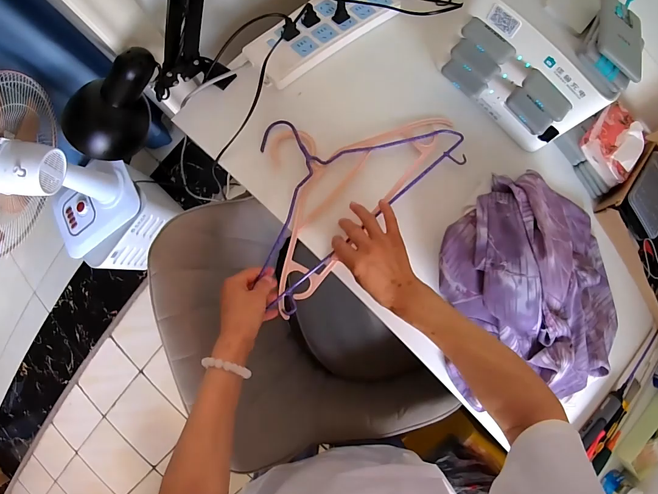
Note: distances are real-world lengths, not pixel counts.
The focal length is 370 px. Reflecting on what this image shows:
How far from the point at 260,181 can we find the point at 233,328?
22.6 cm

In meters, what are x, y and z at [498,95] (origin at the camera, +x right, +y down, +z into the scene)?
(0.256, -0.235, 0.492)

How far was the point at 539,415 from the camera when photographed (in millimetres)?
306

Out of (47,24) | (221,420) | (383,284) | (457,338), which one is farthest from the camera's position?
(47,24)

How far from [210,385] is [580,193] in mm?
648

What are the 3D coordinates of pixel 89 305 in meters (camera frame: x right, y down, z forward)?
(-0.956, 0.208, 1.255)

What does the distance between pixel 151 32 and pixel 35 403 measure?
164.7cm

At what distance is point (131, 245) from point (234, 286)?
0.716 meters

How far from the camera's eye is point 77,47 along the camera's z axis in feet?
2.076

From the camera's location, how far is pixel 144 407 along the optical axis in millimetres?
1226

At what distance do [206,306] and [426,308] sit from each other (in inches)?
11.64

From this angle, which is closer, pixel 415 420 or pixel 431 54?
pixel 431 54

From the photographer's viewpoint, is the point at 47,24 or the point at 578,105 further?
the point at 47,24

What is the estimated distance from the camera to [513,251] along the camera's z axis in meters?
0.449

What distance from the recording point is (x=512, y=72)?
1.408 ft

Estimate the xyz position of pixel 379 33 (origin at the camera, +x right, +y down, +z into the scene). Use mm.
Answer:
(90, -368, 560)

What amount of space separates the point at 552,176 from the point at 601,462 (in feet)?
1.763

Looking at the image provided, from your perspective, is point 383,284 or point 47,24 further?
point 47,24

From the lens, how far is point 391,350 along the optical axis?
84.9 cm

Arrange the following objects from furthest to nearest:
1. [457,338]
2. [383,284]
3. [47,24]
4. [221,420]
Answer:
[47,24], [383,284], [457,338], [221,420]

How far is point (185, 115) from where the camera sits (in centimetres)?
56.7

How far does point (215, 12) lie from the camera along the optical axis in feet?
1.906

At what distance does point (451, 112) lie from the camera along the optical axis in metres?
0.549
